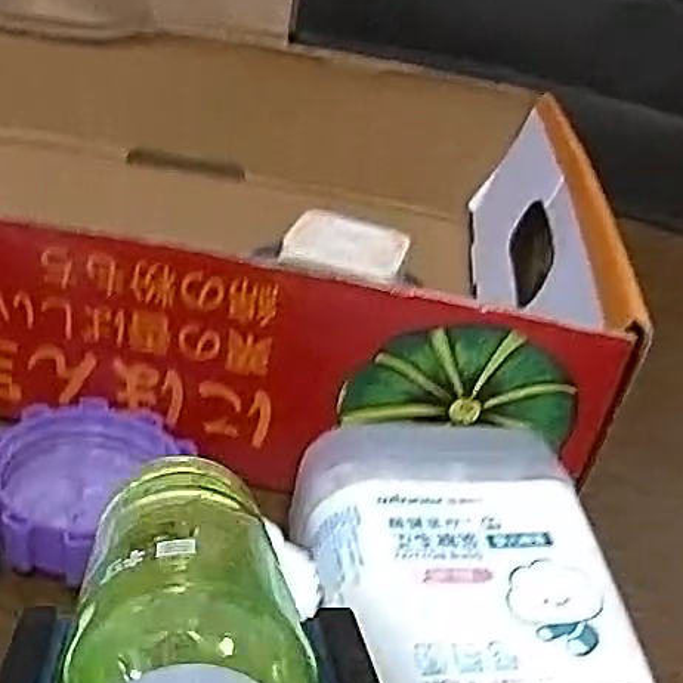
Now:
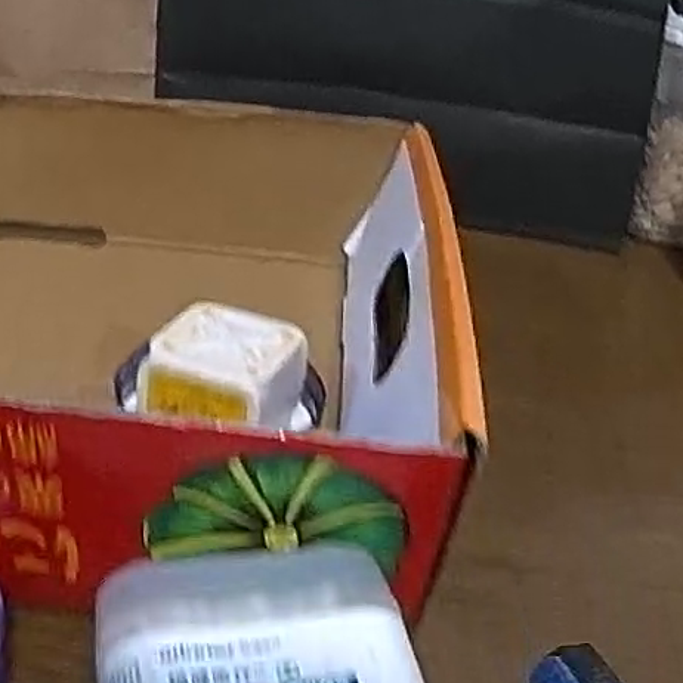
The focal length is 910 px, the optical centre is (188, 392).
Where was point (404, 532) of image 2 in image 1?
[572, 414]
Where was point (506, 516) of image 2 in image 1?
[626, 442]
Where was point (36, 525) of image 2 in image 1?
[235, 387]
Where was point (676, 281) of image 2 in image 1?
out of view
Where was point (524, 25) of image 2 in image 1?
[640, 19]
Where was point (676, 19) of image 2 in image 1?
out of view
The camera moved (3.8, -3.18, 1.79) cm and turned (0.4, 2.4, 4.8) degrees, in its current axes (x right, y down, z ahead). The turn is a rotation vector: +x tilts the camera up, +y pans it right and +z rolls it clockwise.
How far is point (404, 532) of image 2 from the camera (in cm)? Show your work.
Match in image 1: (572, 414)
Lens distortion: too large to triangulate
Depth ≈ 19.2 cm
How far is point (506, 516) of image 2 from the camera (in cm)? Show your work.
Match in image 1: (626, 442)
Lens distortion: too large to triangulate
Depth ≈ 26.8 cm
